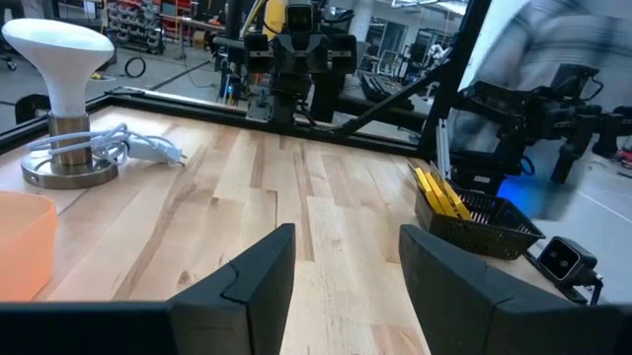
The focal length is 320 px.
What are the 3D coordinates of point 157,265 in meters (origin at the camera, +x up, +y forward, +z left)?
(-0.063, 0.234, 0.119)

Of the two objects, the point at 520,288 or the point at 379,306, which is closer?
the point at 520,288

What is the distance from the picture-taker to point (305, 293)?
24.9 centimetres

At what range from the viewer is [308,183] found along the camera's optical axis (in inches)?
15.01

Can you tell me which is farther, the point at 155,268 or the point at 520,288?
the point at 155,268

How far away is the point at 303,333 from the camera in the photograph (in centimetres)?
22.1

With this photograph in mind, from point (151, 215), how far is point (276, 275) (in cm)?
23.6

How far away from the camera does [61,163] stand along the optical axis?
0.293 metres

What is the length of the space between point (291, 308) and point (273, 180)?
0.536 feet

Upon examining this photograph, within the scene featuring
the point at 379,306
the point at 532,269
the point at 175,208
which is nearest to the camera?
the point at 379,306

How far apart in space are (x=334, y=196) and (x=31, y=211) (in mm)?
265

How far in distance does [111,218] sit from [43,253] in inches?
1.98

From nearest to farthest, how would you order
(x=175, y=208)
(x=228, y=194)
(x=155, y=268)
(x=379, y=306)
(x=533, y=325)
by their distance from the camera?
1. (x=533, y=325)
2. (x=155, y=268)
3. (x=379, y=306)
4. (x=175, y=208)
5. (x=228, y=194)

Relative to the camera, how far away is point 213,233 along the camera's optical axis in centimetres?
27.6

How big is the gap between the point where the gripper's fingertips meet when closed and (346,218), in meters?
0.237

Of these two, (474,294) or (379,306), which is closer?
(474,294)

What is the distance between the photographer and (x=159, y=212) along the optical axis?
278mm

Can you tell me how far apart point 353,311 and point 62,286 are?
0.649 feet

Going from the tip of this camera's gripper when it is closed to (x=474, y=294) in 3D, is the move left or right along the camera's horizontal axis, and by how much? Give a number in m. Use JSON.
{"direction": "right", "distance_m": 0.021}

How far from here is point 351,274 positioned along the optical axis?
10.95 inches

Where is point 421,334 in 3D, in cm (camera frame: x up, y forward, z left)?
(-11.9, 24.6, -7.9)

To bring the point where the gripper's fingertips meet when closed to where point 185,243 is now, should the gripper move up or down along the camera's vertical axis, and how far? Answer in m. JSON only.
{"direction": "down", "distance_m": 0.032}

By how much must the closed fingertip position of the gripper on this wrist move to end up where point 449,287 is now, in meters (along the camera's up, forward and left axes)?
(-0.006, -0.036, -0.020)

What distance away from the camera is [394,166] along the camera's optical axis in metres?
0.485

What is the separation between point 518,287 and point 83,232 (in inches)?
11.07

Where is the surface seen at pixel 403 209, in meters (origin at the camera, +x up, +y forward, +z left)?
(-0.035, 0.389, -0.103)

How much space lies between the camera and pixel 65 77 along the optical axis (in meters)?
0.275
